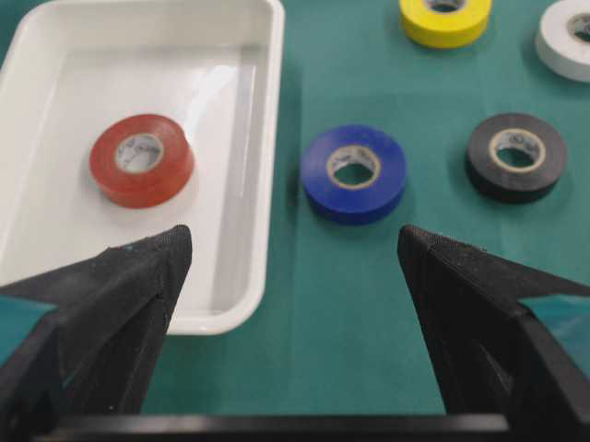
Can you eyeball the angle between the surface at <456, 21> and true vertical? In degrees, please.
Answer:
around 89°
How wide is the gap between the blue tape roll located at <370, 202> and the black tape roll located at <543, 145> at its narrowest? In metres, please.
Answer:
around 0.04 meters
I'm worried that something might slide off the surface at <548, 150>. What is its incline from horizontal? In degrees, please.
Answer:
around 5°
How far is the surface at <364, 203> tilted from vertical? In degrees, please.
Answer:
around 89°
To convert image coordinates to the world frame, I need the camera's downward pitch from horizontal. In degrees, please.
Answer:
around 60°
